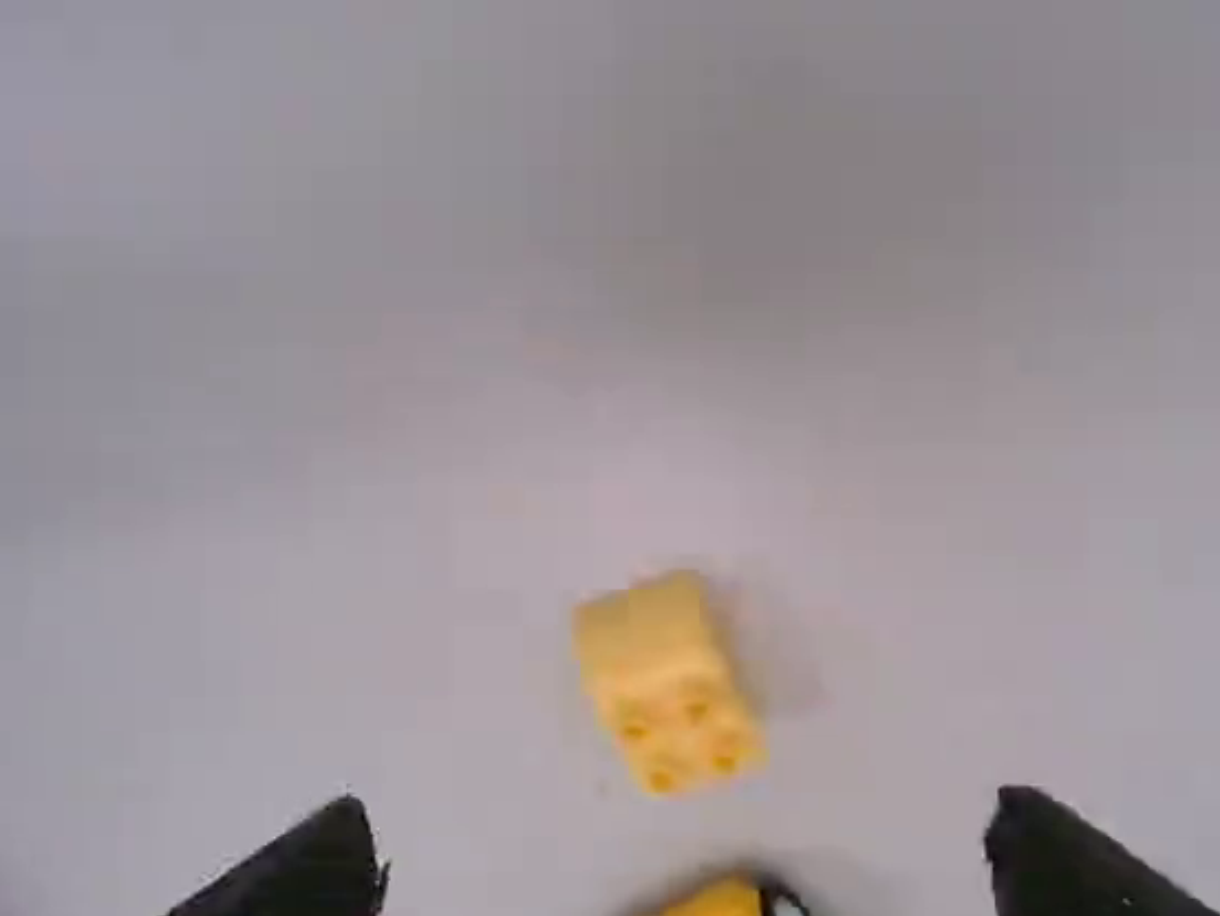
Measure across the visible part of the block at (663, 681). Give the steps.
True size ≈ 5.1 cm
Edge pixels: (627, 590), (705, 785)
Apparent size = √((705 − 627)² + (785 − 590)²) = 210 px
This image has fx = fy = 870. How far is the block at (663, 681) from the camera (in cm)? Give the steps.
Depth = focal length × true size / apparent size = 870 × 5.1 / 210 = 21.1 cm
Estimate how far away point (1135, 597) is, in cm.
20.9
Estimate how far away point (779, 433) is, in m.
0.194
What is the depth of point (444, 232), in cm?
17.7
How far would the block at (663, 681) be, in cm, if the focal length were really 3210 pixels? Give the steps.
Depth = focal length × true size / apparent size = 3210 × 5.1 / 210 = 78.0 cm
